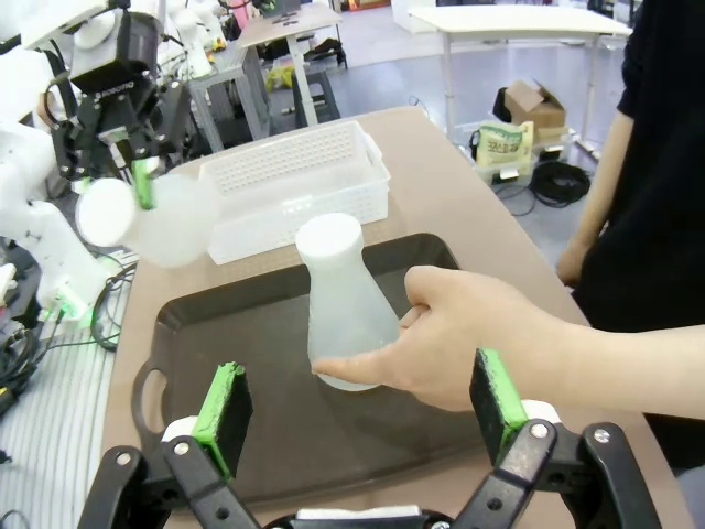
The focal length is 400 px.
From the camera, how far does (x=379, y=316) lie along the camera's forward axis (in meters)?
0.354

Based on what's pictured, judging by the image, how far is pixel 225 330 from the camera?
479 millimetres

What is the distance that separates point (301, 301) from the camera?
0.491 m

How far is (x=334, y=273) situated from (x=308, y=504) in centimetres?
21.3

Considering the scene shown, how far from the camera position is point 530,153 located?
5.970 feet

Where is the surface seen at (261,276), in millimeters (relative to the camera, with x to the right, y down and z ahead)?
(-116, 0, 497)

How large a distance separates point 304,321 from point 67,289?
1.953ft

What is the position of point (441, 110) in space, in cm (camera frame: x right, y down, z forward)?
(63.9, -120.7, 271.5)

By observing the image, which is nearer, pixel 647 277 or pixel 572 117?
pixel 647 277

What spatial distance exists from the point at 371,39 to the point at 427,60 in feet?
4.285

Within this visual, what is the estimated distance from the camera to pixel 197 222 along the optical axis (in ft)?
1.084

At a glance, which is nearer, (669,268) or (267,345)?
(669,268)

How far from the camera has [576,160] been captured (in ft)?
6.937

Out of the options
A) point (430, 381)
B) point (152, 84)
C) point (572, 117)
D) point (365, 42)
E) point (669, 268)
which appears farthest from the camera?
point (365, 42)

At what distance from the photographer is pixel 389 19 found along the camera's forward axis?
17.342 ft

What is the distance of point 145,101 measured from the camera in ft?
0.883

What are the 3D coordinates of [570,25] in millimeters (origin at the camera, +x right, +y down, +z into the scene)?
(964, -1114, 1351)

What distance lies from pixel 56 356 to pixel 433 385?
83.6 centimetres

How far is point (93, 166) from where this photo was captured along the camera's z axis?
0.882 feet

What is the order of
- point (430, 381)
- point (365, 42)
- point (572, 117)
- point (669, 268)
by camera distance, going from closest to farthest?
point (430, 381), point (669, 268), point (572, 117), point (365, 42)

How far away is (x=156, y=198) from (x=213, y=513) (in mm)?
271

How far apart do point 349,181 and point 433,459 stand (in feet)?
1.567

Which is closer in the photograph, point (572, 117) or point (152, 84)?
point (152, 84)
